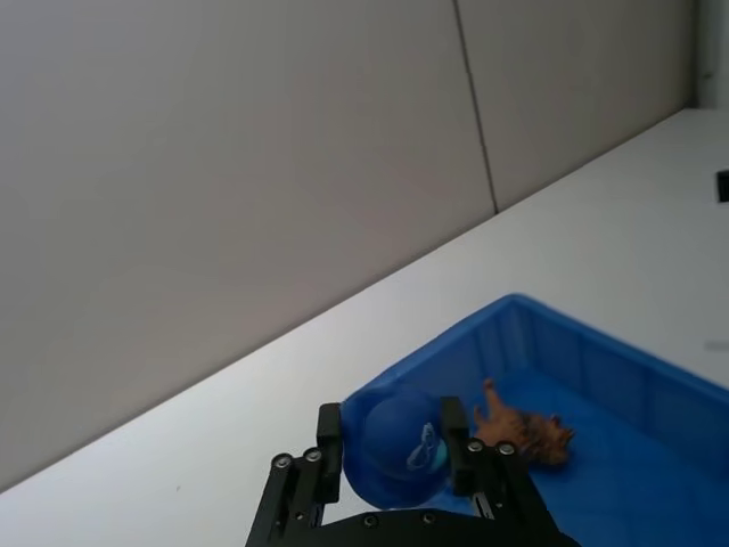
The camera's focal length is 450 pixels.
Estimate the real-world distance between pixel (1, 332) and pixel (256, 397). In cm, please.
23.4 centimeters.
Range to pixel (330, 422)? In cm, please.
17.2 centimeters.
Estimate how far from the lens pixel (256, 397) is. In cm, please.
45.1 centimeters.
